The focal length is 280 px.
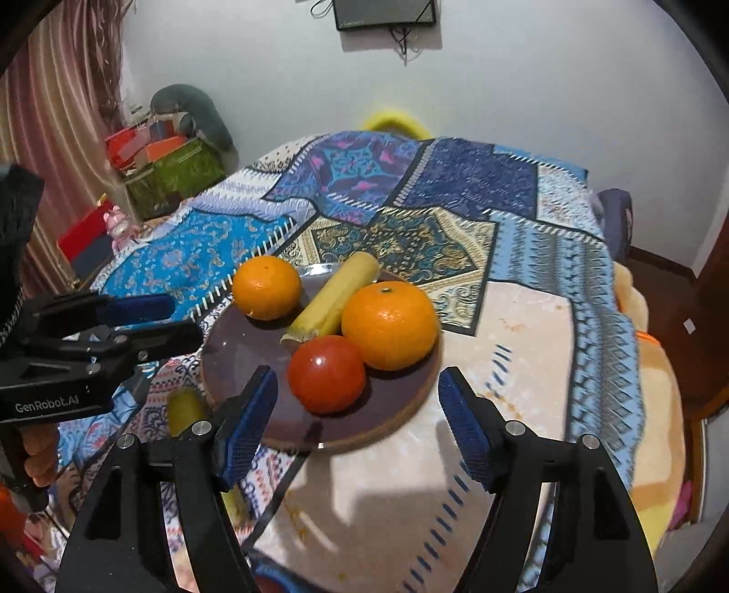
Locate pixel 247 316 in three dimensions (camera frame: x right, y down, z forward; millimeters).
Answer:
(-103, 14, 252)

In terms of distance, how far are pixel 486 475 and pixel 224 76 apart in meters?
1.68

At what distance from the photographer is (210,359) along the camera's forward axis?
8.07 inches

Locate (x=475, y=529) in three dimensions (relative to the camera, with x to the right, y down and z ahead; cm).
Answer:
(7.4, 14.1, 12.0)

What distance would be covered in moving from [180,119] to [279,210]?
1.30 meters

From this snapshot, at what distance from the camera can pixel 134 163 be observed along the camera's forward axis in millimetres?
991

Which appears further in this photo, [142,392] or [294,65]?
[294,65]

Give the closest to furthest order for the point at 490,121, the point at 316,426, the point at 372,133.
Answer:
1. the point at 316,426
2. the point at 372,133
3. the point at 490,121

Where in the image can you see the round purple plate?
(392, 424)

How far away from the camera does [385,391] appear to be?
0.18 metres

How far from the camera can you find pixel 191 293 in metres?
0.29

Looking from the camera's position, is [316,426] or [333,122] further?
[333,122]

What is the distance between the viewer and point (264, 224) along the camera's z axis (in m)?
0.37

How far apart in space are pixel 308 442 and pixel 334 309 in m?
0.10

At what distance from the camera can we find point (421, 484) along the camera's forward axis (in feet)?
0.48

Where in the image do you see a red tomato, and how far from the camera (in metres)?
(327,374), 0.156 metres

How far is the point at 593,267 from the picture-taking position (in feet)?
0.84

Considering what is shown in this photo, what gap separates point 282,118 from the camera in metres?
1.14

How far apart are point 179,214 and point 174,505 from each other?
471 millimetres
